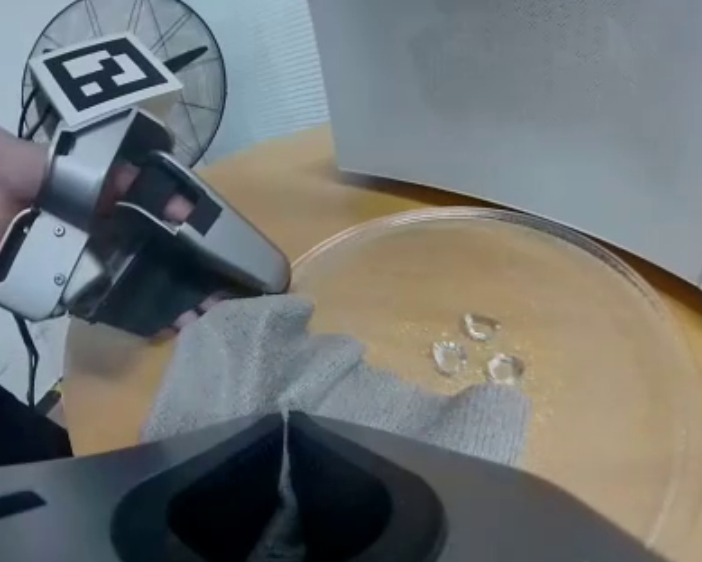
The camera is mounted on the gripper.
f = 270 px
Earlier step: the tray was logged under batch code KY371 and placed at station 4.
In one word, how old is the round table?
Unknown; the photo can't show its age.
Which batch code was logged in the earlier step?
KY371
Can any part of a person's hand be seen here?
Yes, part of a hand is visible at the left, holding a gripper device.
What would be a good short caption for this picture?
Wiping a clear round dish with grippers
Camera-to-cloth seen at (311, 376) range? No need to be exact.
5 inches
